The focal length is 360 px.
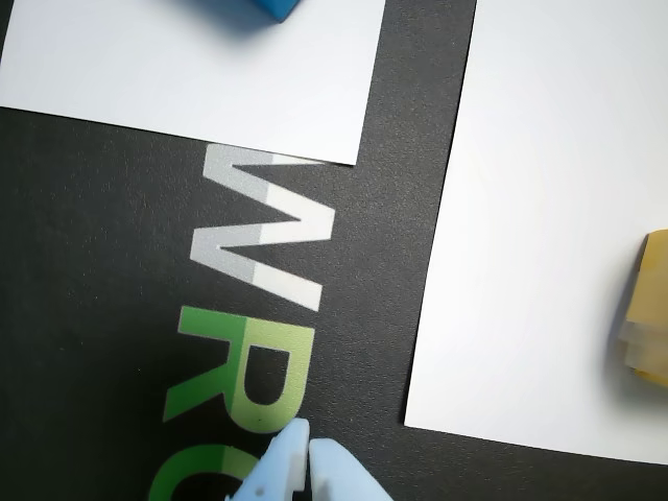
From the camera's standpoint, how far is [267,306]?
115 mm

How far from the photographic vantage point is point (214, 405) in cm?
11.5

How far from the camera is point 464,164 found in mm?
115

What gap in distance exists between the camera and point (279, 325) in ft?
0.378

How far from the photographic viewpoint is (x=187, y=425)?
114mm

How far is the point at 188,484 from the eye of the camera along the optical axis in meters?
0.113

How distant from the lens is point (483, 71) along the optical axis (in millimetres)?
115

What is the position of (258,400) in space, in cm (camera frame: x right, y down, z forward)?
(-1.5, 4.0, 11.5)

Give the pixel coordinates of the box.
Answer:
[272, 9]

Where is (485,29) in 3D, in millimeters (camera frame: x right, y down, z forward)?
(57, -77, 115)

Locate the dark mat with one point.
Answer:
[95,262]

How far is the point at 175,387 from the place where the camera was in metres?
0.114
